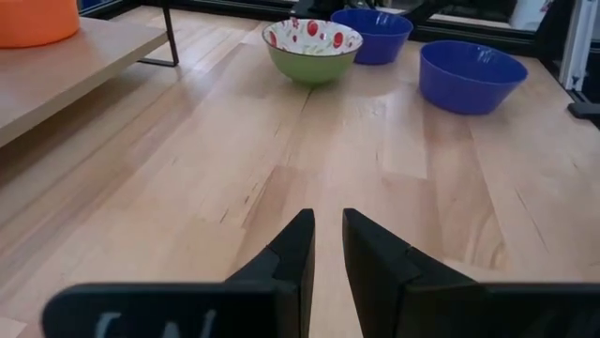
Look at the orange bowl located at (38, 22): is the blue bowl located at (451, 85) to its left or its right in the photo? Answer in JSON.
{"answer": "right"}

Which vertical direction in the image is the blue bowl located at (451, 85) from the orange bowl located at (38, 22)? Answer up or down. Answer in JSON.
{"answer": "down"}

